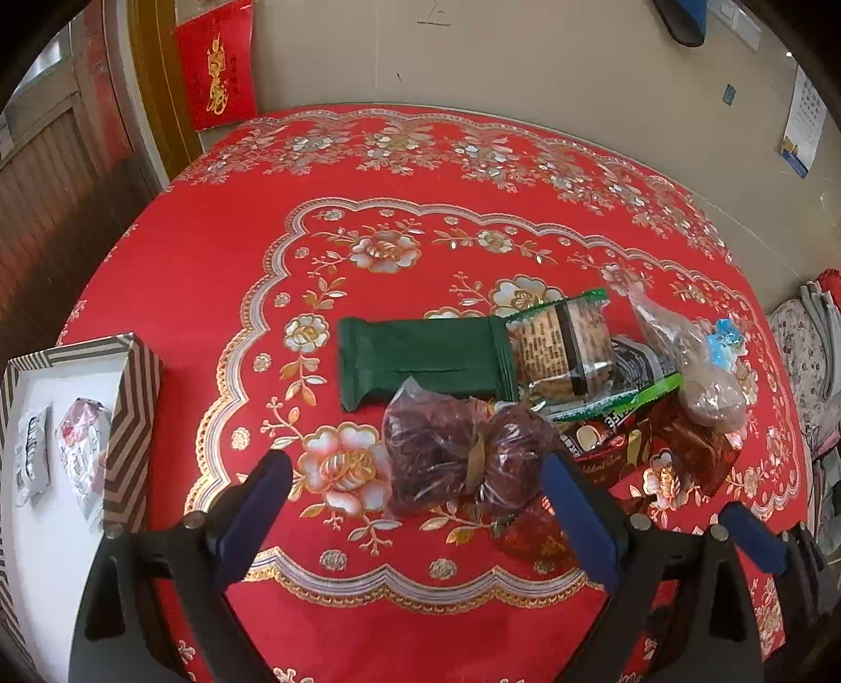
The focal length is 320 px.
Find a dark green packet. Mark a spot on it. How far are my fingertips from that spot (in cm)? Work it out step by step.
Where the fingertips would meet: at (414, 445), depth ≈ 13.1 cm
Dark green packet: at (457, 356), depth ≈ 16.9 cm
Forward = object depth - fingertip depth = 16.9 - 13.1 = 3.8 cm
Right of the fingertips ≈ 2.2 cm
Down from the fingertips ≈ -3.7 cm
Straight-line distance = √(forward² + right² + down²) = √(3.8² + 2.2² + (-3.7)²) = 5.7 cm
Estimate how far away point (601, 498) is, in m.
0.075
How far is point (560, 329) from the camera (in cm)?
15.7
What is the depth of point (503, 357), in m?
0.173
